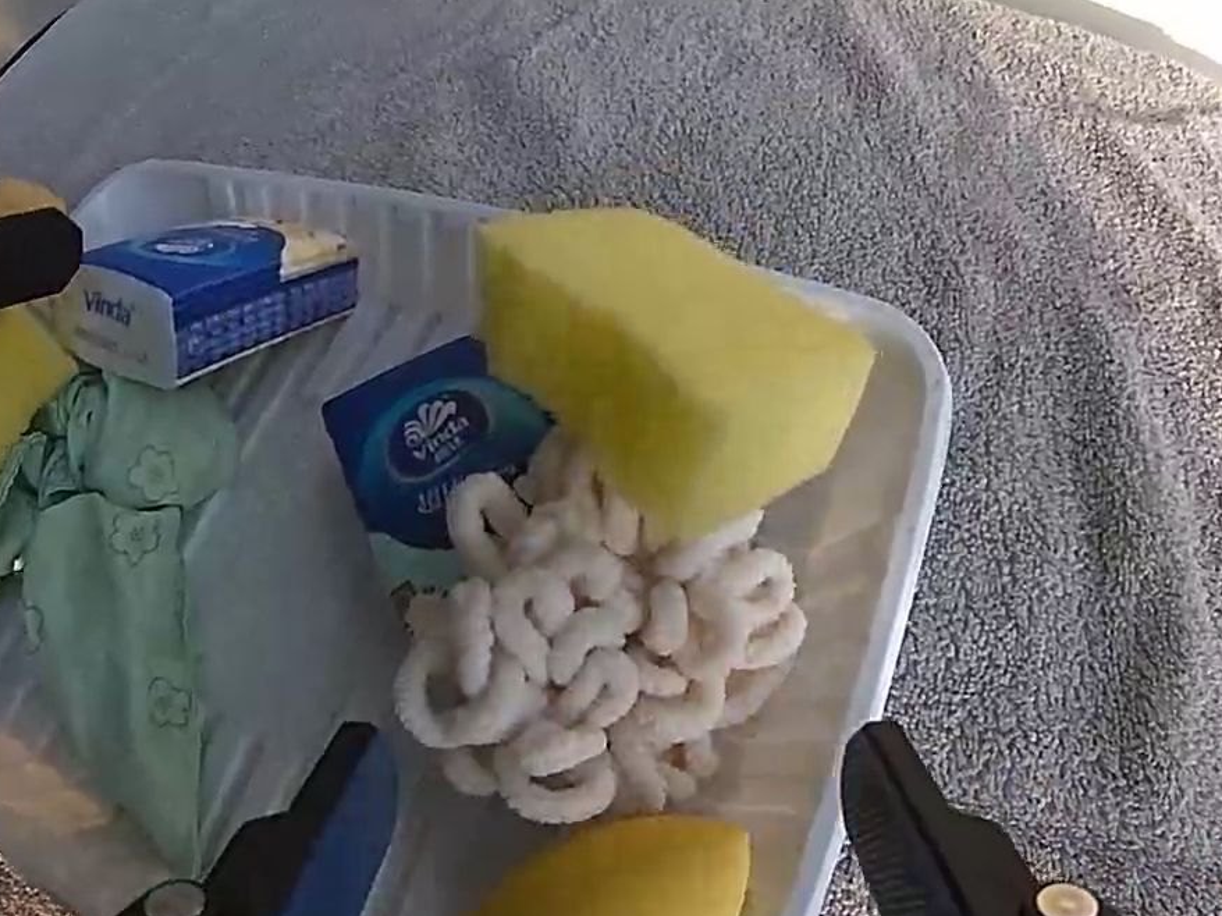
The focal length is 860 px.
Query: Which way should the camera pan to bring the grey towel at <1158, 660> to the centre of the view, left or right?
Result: right
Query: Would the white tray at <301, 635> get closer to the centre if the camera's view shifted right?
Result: no
